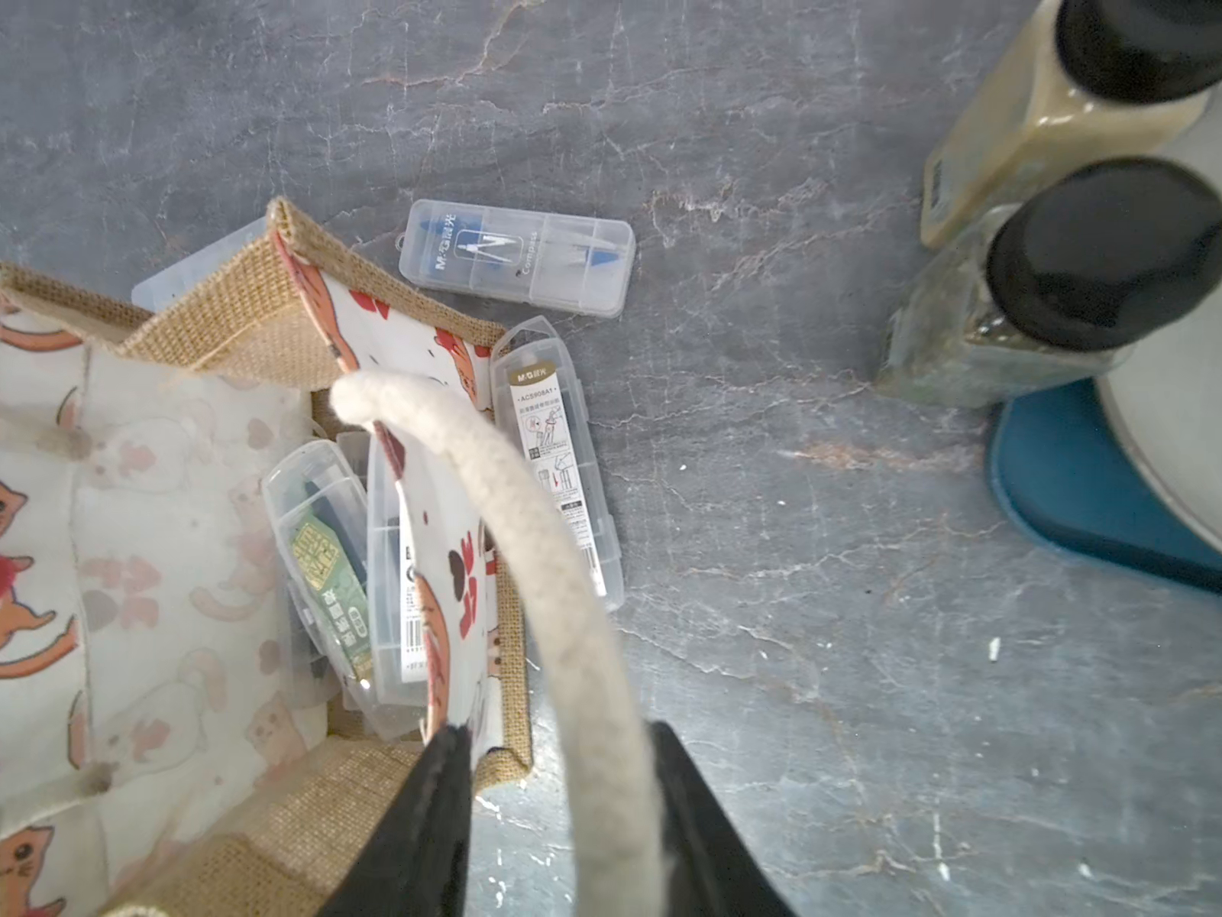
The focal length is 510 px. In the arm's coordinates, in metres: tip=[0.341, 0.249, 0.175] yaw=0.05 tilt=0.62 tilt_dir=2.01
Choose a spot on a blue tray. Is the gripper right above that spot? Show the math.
Blue tray: pixel (1069, 488)
Going straight down, the gripper lands at: (645, 604)
Offset right in the picture ~ 0.170 m
Offset up in the picture ~ 0.053 m
Picture right, in the arm's axes = (cos(yaw), sin(yaw)) = (cos(0.05), sin(0.05)) = (0.999, 0.050)
Picture up, in the arm's axes = (-sin(yaw), cos(yaw)) = (-0.050, 0.999)
Move = offset right * picture right + offset up * picture up = 0.170 * (0.999, 0.050) + 0.053 * (-0.050, 0.999) = (0.167, 0.061) m
Goal = tip + move = (0.341, 0.249) + (0.167, 0.061) = (0.508, 0.310) m
Length of the move = sqrt(0.167**2 + 0.061**2) = 0.178 m
Lined up (within 0.02 m)? 0.178 >= 0.02, so no
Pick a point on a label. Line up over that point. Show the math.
Label: pixel (545, 437)
Going straight down, the gripper lands at: (645, 604)
Offset right in the picture ~ -0.046 m
Offset up in the picture ~ 0.076 m
Picture right, in the arm's axes = (cos(yaw), sin(yaw)) = (cos(0.05), sin(0.05)) = (0.999, 0.050)
Picture up, in the arm's axes = (-sin(yaw), cos(yaw)) = (-0.050, 0.999)
Move = offset right * picture right + offset up * picture up = -0.046 * (0.999, 0.050) + 0.076 * (-0.050, 0.999) = (-0.050, 0.074) m
Goal = tip + move = (0.341, 0.249) + (-0.050, 0.074) = (0.291, 0.323) m
Length of the move = sqrt((-0.050)**2 + 0.074**2) = 0.089 m
Lined up to begin with (within 0.02 m)? 0.089 >= 0.02, so no
